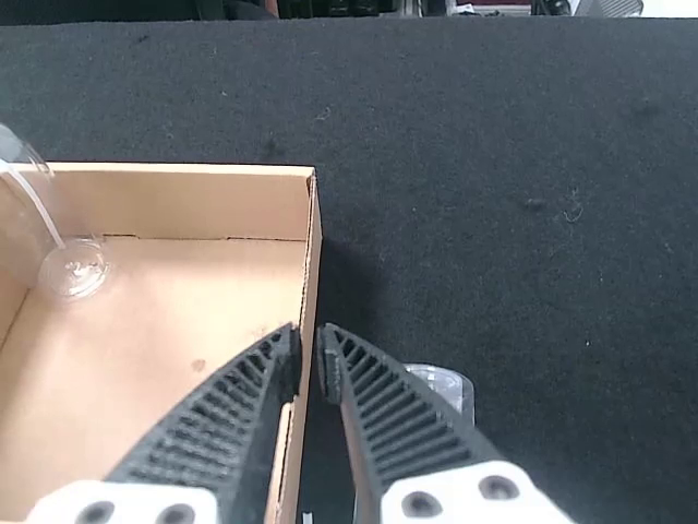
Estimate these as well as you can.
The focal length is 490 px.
Of the spot at pixel (132, 28) and the spot at pixel (554, 481), the more distant from the viewpoint is the spot at pixel (132, 28).
Depth comparison of the spot at pixel (532, 369) and the spot at pixel (163, 438): the farther is the spot at pixel (532, 369).
In the real scene, the spot at pixel (637, 171) and the spot at pixel (554, 481) are separated by one hundred seventy-nine millimetres, point to point.
In the depth comparison of the spot at pixel (466, 79) and the spot at pixel (637, 171), the closer one is the spot at pixel (637, 171).
The estimated depth of the spot at pixel (444, 156) from the camera is two hundred ninety-five millimetres.
The estimated distance from the spot at pixel (163, 438) to the spot at pixel (532, 369) is one hundred eighty millimetres.
